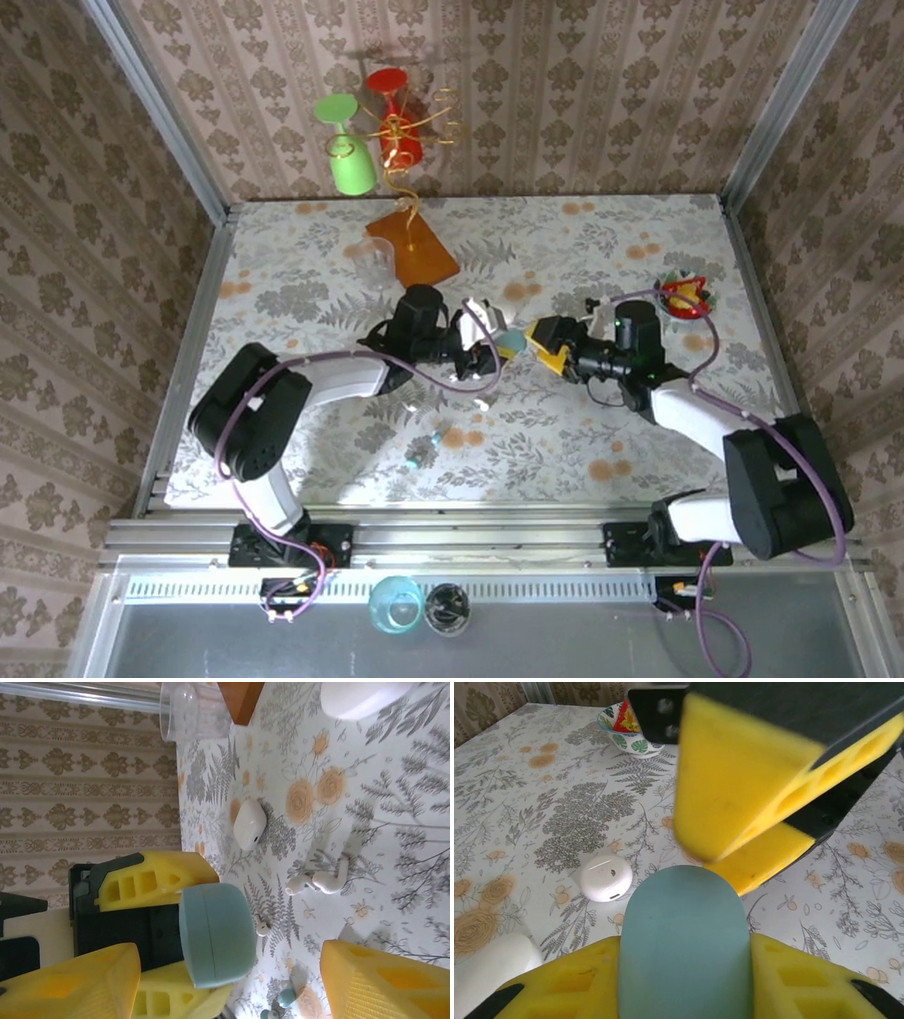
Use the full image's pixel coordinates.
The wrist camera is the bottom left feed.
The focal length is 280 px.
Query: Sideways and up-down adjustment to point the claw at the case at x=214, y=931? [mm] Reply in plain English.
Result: To face the case at x=214, y=931 head-on, the hand should translate 6 mm left and 4 mm up.
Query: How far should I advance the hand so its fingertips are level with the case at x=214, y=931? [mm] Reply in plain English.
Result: Only counting the approach direction, the case at x=214, y=931 is forward of the fingertip plane by 7 mm.
